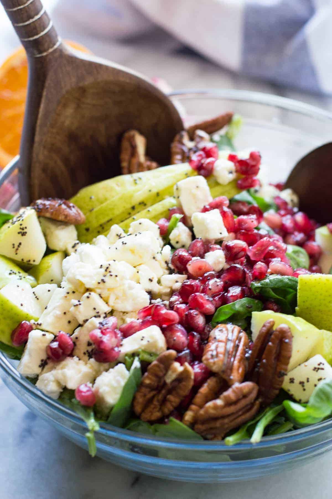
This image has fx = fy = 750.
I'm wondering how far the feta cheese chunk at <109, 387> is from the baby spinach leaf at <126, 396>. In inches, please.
About 0.3 in
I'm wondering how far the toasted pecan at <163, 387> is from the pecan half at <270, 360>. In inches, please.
About 1.7 in
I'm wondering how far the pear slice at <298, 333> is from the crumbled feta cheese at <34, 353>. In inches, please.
About 4.2 in
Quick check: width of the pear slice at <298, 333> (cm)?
About 2.8 cm
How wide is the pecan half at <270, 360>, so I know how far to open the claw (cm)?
About 1.5 cm
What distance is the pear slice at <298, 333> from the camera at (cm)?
About 30.1 cm
